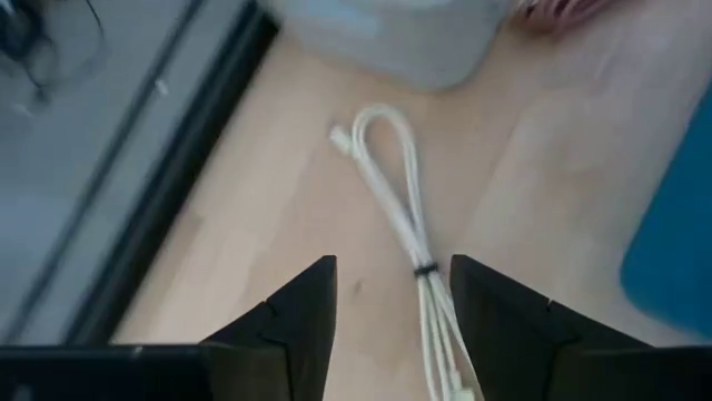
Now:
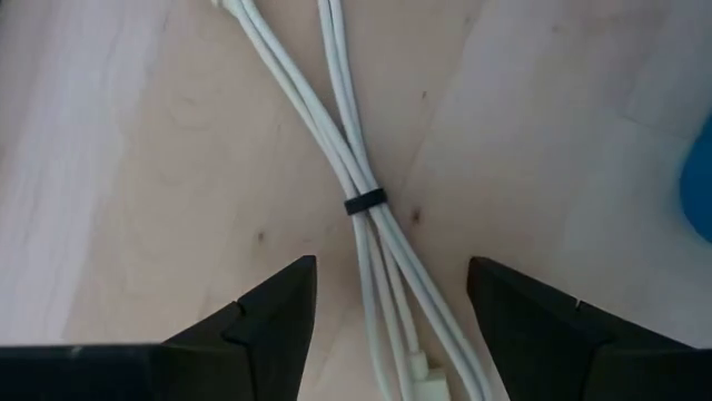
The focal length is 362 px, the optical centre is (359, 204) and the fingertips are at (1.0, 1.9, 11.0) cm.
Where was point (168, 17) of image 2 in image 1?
[314, 152]
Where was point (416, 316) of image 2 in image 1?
[453, 347]
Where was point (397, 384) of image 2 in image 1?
[442, 396]
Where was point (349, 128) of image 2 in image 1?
[416, 217]
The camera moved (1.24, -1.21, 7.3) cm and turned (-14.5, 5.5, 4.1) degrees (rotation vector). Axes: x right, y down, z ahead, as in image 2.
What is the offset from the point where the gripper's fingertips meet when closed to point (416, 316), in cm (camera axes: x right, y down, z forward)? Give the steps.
Match in image 1: (453, 347)
Lens distortion: small
Corrected for the turn = (453, 347) rotated by (14.5, -5.5, -4.1) degrees = (418, 242)
Shift in y = 242 − 316 = -74 px
Pixels from centre = 242 − 204 = 38 px
Depth = (focal length × move down − pixels from centre × move ahead) ÷ shift = (362 × (-1.21) − 38 × 7.3) ÷ (-74) = (-438.02 − 277.4) ÷ (-74) = -715.42 ÷ (-74) = 9.7 cm
Right of the camera = (x − centre x) × depth ÷ focal length = (416 − 359) × 9.7 ÷ 362 = 1.5 cm
Down from the camera = (y − centre y) × depth ÷ focal length = (316 − 204) × 9.7 ÷ 362 = 3.0 cm
Offset = (right, down, depth) − fingertips = (1.5, 3.0, 9.7) − (1.0, 1.9, 11.0) = (0.5, 1.1, -1.3) cm
Between the fingers? yes
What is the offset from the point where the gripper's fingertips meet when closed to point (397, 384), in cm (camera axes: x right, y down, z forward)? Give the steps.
Match in image 1: (442, 396)
Lens distortion: small
Corrected for the turn = (442, 396) rotated by (14.5, -5.5, -4.1) degrees = (409, 284)
Shift in y = 284 − 384 = -100 px
Pixels from centre = 284 − 204 = 80 px
Depth = (focal length × move down − pixels from centre × move ahead) ÷ shift = (362 × (-1.21) − 80 × 7.3) ÷ (-100) = (-438.02 − 584) ÷ (-100) = -1022.02 ÷ (-100) = 10.2 cm
Right of the camera = (x − centre x) × depth ÷ focal length = (397 − 359) × 10.2 ÷ 362 = 1.1 cm
Down from the camera = (y − centre y) × depth ÷ focal length = (384 − 204) × 10.2 ÷ 362 = 5.1 cm
Offset = (right, down, depth) − fingertips = (1.1, 5.1, 10.2) − (1.0, 1.9, 11.0) = (0.1, 3.2, -0.8) cm
Between the fingers? no
